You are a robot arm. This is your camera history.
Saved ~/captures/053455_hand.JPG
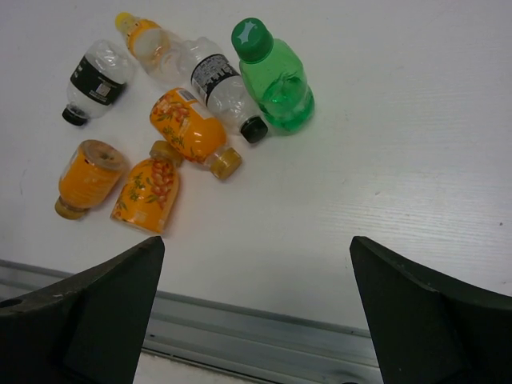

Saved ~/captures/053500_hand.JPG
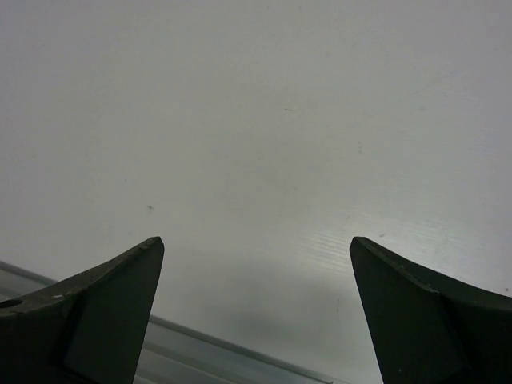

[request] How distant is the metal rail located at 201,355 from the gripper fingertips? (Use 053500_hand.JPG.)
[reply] about 242 millimetres
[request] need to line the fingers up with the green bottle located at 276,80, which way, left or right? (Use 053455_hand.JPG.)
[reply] right
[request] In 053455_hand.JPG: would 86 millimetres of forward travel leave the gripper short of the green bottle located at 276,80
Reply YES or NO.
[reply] YES
